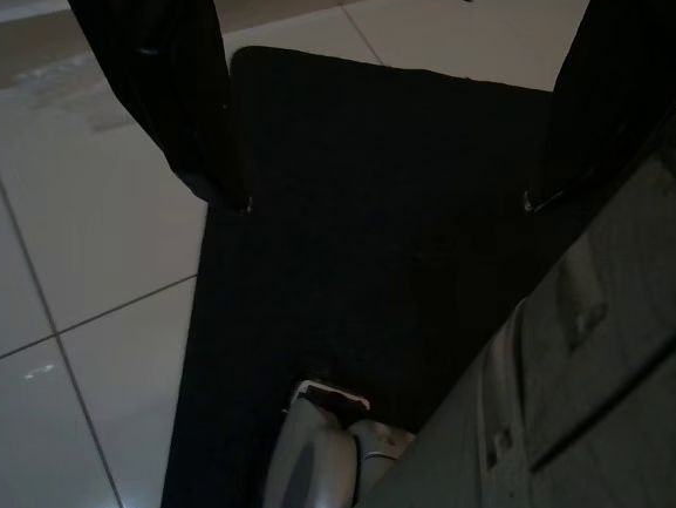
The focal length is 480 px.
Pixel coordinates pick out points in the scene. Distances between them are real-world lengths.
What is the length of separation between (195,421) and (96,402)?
120mm

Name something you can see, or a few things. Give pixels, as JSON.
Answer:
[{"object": "dark mat", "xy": [360, 266]}]

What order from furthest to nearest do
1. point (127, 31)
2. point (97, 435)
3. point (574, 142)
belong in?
point (97, 435) → point (574, 142) → point (127, 31)

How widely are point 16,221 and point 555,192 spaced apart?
716 mm

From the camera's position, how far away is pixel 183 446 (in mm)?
577

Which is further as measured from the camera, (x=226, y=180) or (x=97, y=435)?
(x=97, y=435)

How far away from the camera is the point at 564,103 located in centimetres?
9.7

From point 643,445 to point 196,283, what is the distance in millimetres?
616

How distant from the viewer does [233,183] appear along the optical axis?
9.8 cm

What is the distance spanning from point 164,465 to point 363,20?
2.498 ft

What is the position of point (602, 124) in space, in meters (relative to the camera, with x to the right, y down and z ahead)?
(0.045, -0.022, 0.081)

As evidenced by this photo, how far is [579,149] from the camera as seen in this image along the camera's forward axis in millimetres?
90

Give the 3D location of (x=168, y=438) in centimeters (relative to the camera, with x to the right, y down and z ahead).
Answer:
(-20.3, 22.0, 57.9)

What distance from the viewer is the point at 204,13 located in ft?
0.260

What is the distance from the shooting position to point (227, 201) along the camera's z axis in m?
0.098

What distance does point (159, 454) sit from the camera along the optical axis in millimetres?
572

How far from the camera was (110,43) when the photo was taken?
0.068m

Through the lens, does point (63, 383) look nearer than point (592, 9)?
No
